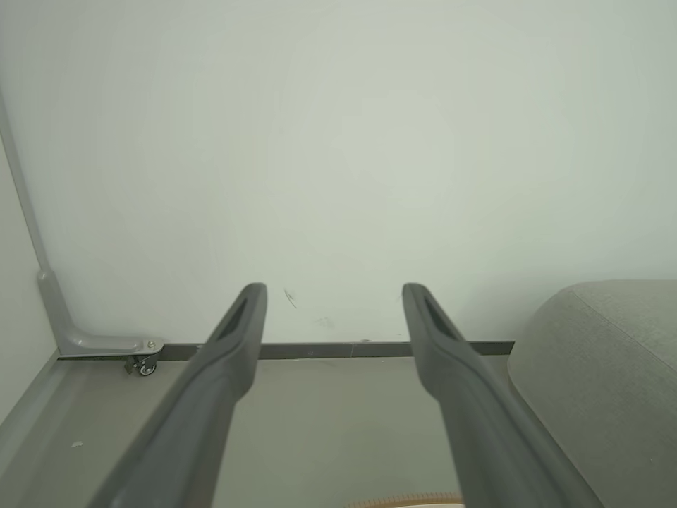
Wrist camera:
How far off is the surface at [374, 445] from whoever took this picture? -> about 66.0cm
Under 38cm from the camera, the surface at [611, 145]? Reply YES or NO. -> NO
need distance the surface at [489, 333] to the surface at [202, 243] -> about 76.0cm
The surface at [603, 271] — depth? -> about 85.2cm
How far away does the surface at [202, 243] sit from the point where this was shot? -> about 71.5cm
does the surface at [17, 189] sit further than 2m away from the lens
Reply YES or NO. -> NO
